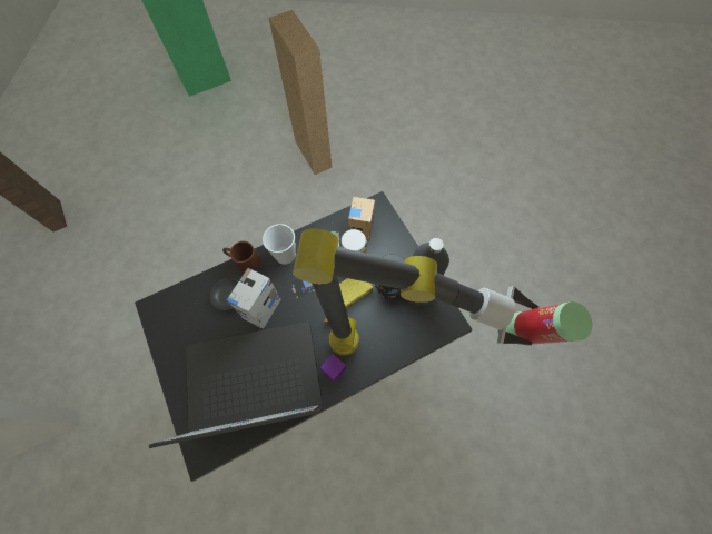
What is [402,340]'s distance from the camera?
1.15 m

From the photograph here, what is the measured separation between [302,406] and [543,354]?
1.46 m

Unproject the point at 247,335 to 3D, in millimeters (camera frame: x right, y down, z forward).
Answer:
(-303, 191, 1149)

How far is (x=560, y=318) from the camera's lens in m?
0.70

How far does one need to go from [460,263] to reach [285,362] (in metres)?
1.40

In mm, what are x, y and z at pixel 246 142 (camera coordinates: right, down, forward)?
(-695, -787, 2609)

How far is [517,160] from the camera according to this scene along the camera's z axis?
2526mm

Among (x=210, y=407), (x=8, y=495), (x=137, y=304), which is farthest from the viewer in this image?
(x=8, y=495)

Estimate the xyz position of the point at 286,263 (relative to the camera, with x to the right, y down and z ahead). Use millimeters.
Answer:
(-210, -12, 1239)

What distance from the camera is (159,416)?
1956mm

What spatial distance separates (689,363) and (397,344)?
70.02 inches

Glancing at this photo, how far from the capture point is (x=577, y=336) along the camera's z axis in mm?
697

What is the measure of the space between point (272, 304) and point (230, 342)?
154mm

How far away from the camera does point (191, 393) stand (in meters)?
1.09

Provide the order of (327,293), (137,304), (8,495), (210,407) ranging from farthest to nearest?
1. (8,495)
2. (137,304)
3. (210,407)
4. (327,293)

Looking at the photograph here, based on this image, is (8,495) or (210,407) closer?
(210,407)

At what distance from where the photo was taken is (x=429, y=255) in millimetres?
943

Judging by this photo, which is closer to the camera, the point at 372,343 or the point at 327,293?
the point at 327,293

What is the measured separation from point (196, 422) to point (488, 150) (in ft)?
7.37

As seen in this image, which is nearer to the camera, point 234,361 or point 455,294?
point 455,294

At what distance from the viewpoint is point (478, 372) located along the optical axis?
2020 millimetres

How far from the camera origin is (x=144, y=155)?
8.465ft

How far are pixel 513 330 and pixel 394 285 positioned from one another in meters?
0.28
